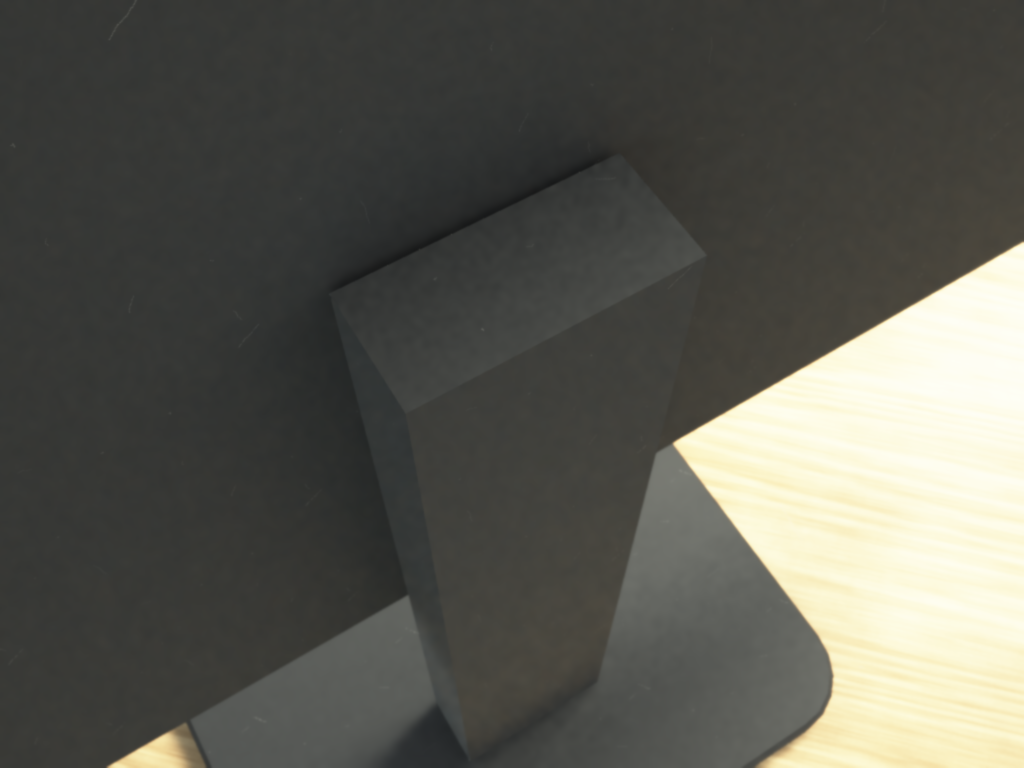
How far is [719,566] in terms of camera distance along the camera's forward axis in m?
0.435

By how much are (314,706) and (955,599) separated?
0.253 m

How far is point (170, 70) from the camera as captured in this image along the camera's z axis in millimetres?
126

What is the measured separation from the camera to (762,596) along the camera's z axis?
0.429 m

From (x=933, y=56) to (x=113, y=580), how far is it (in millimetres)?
194

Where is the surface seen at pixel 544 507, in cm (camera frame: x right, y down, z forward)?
(0.7, 2.6, 22.9)

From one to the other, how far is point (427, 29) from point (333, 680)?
317 mm

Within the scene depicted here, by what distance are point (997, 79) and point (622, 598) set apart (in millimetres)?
243

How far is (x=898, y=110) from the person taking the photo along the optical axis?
237 millimetres

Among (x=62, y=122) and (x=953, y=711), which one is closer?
(x=62, y=122)

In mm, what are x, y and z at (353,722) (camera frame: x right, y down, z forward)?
(-58, 124, 406)

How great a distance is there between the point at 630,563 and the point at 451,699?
0.118 metres

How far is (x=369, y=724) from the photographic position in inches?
15.96

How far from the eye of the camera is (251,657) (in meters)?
0.280

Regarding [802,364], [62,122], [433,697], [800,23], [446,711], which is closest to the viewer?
[62,122]

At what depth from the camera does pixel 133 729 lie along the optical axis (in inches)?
10.79

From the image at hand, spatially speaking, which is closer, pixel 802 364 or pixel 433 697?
pixel 802 364

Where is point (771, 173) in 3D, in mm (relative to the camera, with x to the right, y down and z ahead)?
(53, -43, 228)

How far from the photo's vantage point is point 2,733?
9.29 inches

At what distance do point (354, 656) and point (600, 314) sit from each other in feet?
0.918

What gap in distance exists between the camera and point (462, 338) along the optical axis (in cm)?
17.0

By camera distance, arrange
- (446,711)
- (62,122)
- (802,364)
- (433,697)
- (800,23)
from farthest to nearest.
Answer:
(433,697), (446,711), (802,364), (800,23), (62,122)
